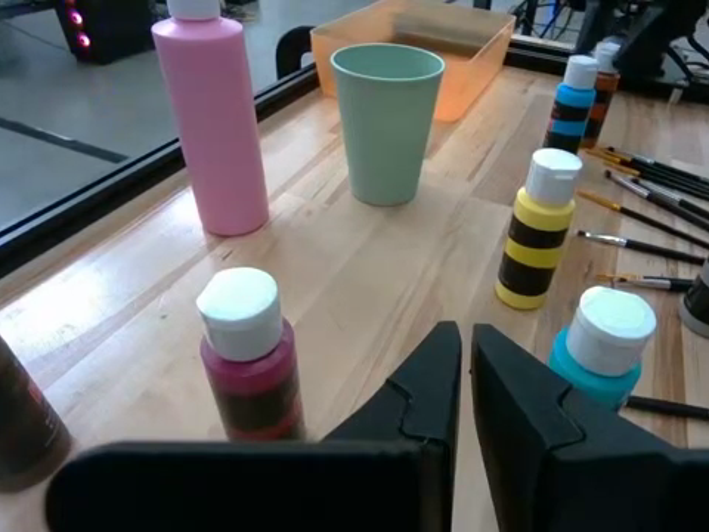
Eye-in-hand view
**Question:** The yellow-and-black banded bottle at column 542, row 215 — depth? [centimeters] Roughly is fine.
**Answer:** The distance between the lens and the yellow-and-black banded bottle at column 542, row 215 is 27 cm.

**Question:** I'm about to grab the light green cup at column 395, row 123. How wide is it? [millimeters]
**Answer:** From the image, the width of the light green cup at column 395, row 123 is estimated at 66 mm.

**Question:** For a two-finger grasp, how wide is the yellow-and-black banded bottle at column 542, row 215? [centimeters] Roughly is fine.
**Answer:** The physical width of the yellow-and-black banded bottle at column 542, row 215 comes out to 3 cm.

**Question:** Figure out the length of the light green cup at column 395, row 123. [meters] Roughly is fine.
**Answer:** The longest side of the light green cup at column 395, row 123 is approximately 0.13 m.

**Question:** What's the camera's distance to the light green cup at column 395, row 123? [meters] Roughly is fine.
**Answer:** Seen from the camera, the light green cup at column 395, row 123 lies at a depth of 0.34 m.

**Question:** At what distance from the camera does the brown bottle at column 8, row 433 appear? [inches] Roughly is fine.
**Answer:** In camera coordinates, the brown bottle at column 8, row 433 has a depth of 7 in.

